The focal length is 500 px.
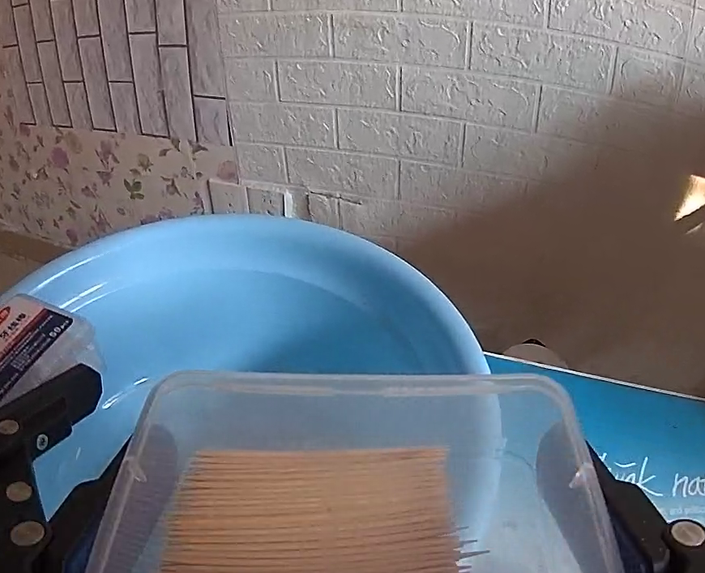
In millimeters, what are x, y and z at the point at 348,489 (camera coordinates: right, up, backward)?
(-1, -41, -95)

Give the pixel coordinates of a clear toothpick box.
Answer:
[348, 513]

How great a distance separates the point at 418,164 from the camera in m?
0.744

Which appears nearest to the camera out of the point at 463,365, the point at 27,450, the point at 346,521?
the point at 346,521

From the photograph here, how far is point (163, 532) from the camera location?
0.275 feet

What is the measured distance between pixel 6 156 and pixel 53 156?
250mm

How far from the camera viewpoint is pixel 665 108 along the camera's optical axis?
0.544m

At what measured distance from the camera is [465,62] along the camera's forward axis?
2.026 ft

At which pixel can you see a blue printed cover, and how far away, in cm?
(702, 464), 23.8 cm

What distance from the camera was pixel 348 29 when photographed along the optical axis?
0.642m

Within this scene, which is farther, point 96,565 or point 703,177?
point 703,177

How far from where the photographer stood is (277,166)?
0.838 m

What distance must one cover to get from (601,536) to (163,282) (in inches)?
9.99

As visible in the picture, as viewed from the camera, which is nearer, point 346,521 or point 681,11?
point 346,521

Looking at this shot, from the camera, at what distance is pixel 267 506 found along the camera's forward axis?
91mm

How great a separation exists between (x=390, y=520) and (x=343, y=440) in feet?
0.077

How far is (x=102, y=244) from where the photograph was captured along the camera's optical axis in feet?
0.835

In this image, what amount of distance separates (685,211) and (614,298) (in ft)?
0.662

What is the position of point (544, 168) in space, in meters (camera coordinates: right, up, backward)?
(0.280, 0.172, -0.672)
